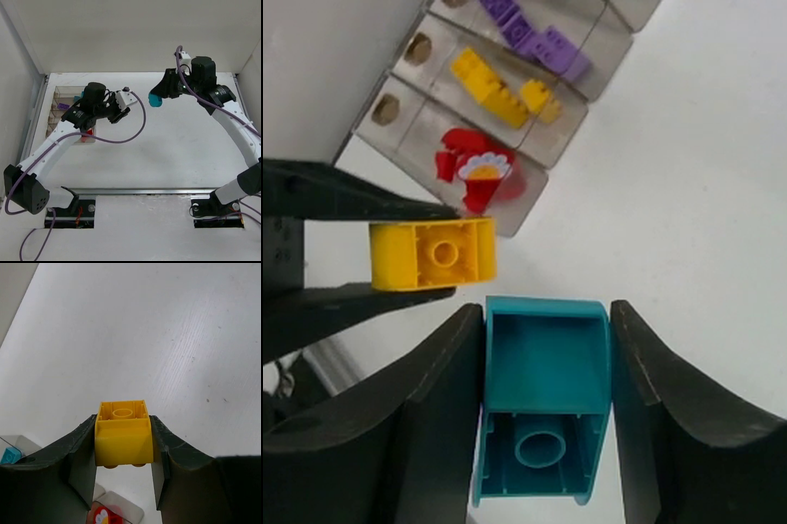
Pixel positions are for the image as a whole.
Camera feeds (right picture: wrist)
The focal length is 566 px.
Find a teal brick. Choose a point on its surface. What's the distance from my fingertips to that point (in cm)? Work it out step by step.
Where the fingertips would meet: pixel (548, 313), depth ≈ 14.9 cm
Teal brick: pixel (545, 395), depth ≈ 13.8 cm
Ahead = object depth − fingertip depth = 13.8 − 14.9 = -1.1 cm
Right of the fingertips ≈ 0.0 cm
Down from the fingertips ≈ 1.8 cm
Distance = √(ahead² + right² + down²) = √((-1.1)² + 0.0² + 1.8²) = 2.1 cm
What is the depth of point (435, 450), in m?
0.09
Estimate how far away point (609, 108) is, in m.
0.54
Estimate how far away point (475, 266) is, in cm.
27.6
